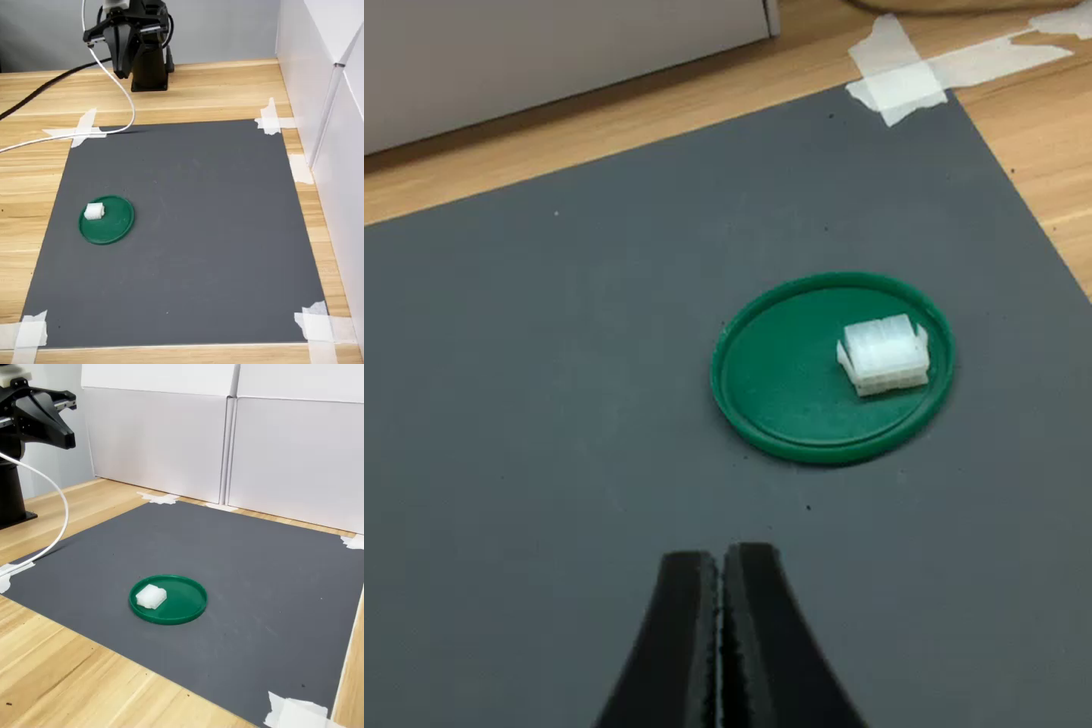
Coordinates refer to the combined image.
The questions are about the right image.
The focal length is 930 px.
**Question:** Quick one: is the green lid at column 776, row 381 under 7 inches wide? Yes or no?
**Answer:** yes

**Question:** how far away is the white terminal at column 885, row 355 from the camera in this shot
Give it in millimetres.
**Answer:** 317

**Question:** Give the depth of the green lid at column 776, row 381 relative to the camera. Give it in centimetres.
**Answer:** 33.5

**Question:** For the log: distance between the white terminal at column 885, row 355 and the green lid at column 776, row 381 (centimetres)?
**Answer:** 4.0

